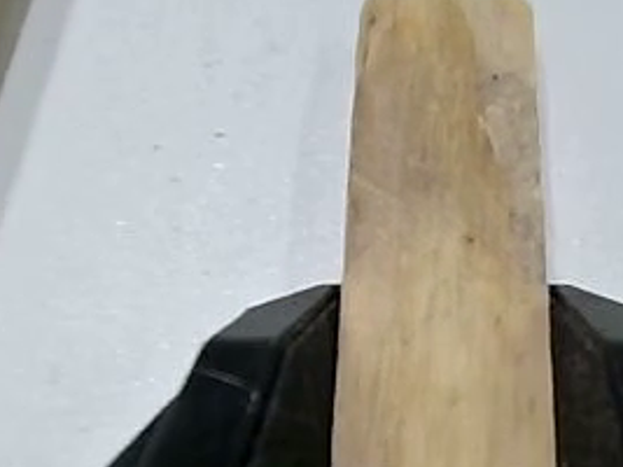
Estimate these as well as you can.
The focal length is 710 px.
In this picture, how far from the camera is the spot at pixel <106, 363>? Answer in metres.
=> 0.114 metres.
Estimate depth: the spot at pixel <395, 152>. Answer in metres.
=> I'd estimate 0.102 metres.
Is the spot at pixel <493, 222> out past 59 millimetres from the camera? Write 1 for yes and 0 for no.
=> 1
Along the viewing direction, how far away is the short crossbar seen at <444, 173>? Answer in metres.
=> 0.099 metres from the camera.
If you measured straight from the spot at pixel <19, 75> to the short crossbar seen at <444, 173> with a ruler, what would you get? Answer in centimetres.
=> About 7.9 centimetres, straight-line.
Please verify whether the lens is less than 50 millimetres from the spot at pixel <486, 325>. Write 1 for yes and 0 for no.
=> 0
